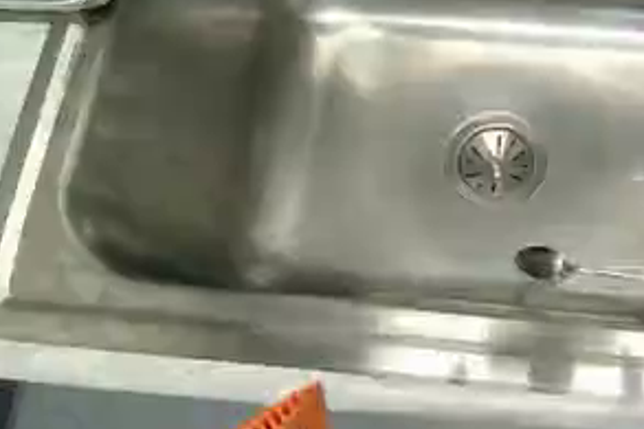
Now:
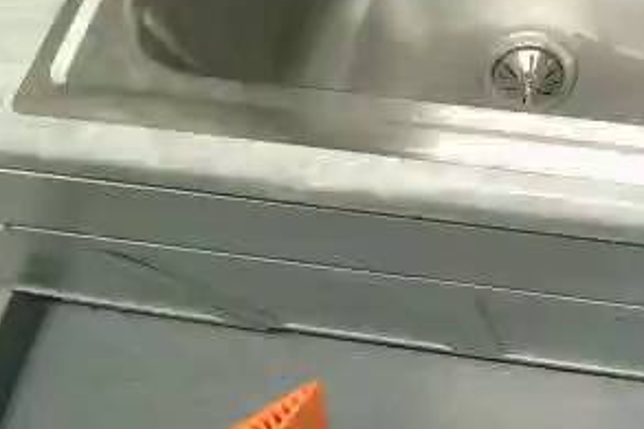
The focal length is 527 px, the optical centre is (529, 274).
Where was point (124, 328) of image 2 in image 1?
hidden
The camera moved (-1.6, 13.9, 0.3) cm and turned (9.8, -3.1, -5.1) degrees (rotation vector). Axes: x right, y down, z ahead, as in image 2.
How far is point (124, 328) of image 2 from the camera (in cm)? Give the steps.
Same point in image 1: hidden, so can't triangulate
Depth ~ 104.7 cm
